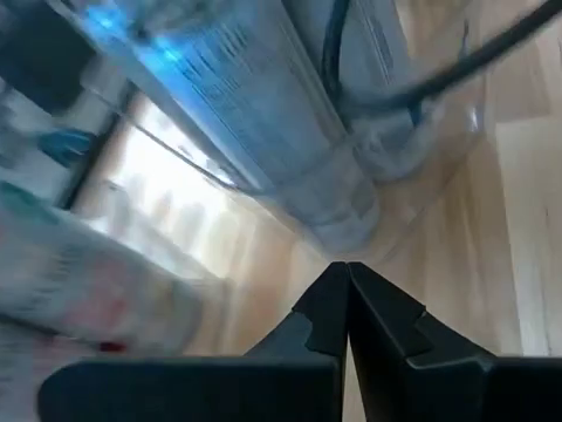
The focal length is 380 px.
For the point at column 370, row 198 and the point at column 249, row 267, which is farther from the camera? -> the point at column 249, row 267
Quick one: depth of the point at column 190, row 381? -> about 36 mm
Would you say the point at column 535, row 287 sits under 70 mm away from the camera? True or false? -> false
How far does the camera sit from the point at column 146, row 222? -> about 349 mm
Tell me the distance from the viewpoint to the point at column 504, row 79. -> about 245 mm
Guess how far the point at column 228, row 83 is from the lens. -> about 137 mm
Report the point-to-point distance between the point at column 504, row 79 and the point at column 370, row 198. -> about 131 mm
